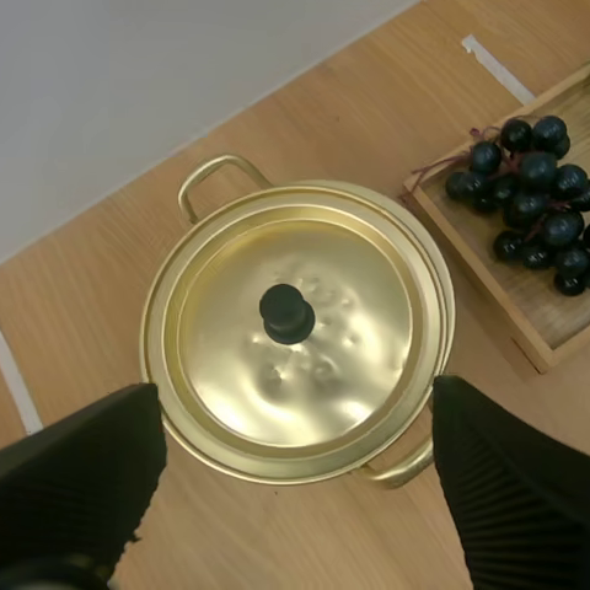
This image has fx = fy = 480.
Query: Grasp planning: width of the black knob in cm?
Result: Roughly 2.5 cm.
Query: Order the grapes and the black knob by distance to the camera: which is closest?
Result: The black knob.
